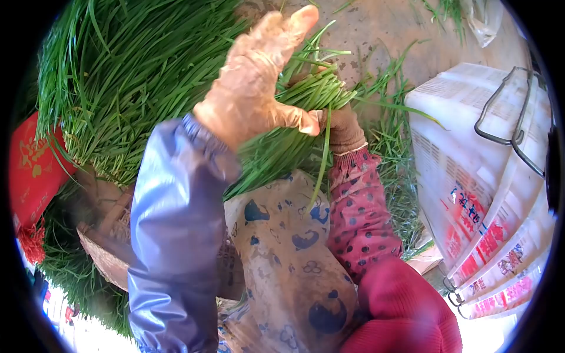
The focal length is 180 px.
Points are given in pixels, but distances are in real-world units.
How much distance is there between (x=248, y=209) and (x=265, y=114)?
0.16 m

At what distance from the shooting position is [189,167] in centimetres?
11.8

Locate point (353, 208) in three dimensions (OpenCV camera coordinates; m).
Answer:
(0.114, 0.060, 0.280)

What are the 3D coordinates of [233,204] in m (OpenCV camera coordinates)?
(-0.092, 0.058, 0.315)

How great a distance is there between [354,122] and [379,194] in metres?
0.13

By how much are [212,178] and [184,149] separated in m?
0.03

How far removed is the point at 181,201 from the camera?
123mm

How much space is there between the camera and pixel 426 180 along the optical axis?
17.02 inches

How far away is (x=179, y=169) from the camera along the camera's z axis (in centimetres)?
11.7

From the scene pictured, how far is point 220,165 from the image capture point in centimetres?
14.7

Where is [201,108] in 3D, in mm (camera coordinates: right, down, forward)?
(-75, -58, 143)

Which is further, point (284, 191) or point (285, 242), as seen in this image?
point (284, 191)

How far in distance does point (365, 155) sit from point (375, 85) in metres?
0.22

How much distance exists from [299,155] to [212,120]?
0.613 feet

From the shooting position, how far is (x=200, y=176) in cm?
12.6

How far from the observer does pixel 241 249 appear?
228 millimetres

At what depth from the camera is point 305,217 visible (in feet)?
1.18

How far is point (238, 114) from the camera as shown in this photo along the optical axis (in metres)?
0.14

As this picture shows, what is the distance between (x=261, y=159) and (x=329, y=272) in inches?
8.30
